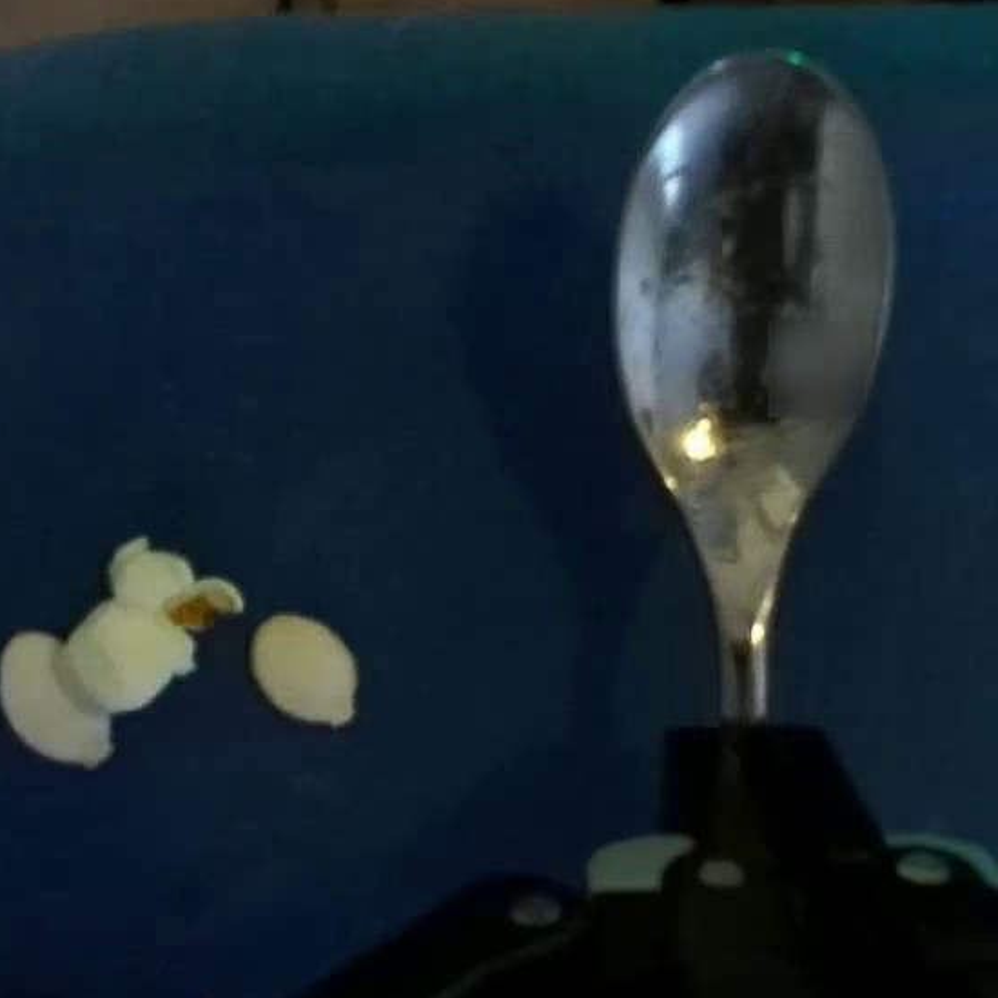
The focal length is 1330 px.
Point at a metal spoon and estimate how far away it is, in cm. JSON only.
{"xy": [759, 198], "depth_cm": 16.1}
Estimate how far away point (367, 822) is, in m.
0.193
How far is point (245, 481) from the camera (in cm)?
18.3
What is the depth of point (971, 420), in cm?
19.1
